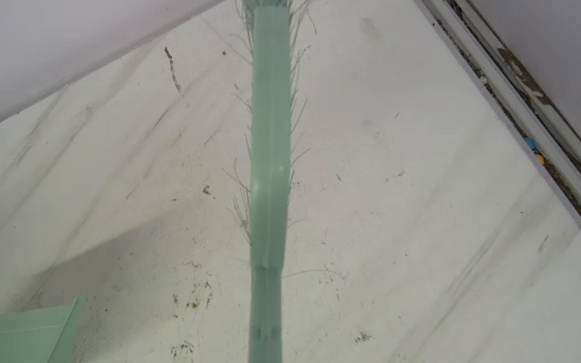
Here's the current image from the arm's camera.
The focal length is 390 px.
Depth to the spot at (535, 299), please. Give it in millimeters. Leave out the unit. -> 321
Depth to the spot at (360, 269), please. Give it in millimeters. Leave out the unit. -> 352
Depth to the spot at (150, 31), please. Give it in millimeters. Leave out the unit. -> 524
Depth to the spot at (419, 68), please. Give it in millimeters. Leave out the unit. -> 414
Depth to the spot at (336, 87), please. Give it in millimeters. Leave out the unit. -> 424
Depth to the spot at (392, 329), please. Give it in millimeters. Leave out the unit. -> 330
